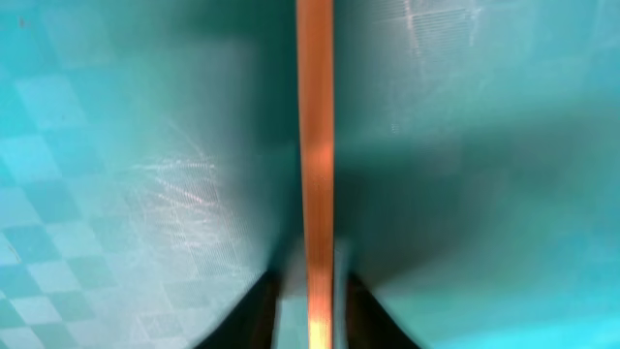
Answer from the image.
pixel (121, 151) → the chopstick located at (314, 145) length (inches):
2
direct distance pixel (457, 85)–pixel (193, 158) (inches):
3
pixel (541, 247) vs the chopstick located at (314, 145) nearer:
chopstick located at (314, 145)
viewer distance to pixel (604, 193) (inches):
3
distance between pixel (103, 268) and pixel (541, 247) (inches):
5
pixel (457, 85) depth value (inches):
3
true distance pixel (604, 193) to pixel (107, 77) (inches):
5
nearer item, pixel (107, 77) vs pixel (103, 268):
pixel (107, 77)
